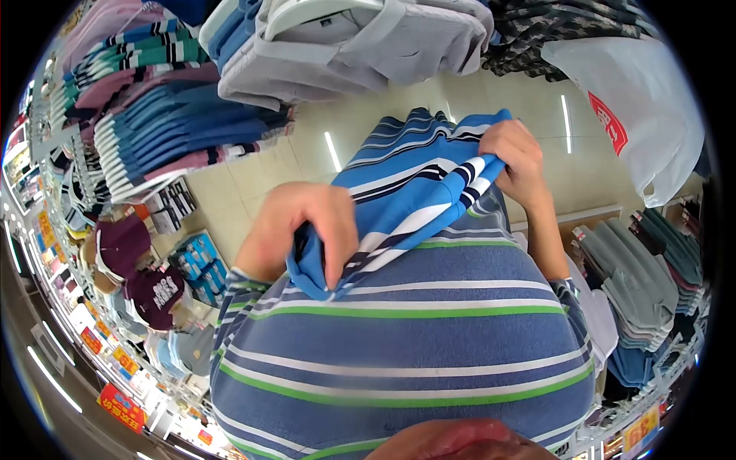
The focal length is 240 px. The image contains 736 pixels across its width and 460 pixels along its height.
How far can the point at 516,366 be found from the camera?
0.128 meters

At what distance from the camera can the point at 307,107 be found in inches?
42.93

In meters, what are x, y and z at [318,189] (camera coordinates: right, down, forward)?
(-0.035, -0.041, 0.200)

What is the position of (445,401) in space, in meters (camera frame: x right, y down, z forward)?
(0.060, 0.114, 0.124)

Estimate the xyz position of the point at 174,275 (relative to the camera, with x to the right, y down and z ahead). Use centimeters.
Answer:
(-150.4, 32.4, 146.9)

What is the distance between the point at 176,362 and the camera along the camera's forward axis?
1382 millimetres

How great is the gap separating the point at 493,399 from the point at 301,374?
0.483 ft

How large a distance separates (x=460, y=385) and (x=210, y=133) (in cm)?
62.9

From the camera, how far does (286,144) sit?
1.442m

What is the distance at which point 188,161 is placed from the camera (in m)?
0.417

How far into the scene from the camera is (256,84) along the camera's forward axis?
31.4cm

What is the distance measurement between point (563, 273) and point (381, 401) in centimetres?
34.9

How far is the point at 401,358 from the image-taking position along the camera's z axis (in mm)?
153

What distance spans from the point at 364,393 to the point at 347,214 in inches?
5.93

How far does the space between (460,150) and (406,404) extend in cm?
29.9

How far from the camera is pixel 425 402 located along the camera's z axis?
12.7cm

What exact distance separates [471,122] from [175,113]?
2.032 feet

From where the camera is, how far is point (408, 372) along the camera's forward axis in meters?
0.144
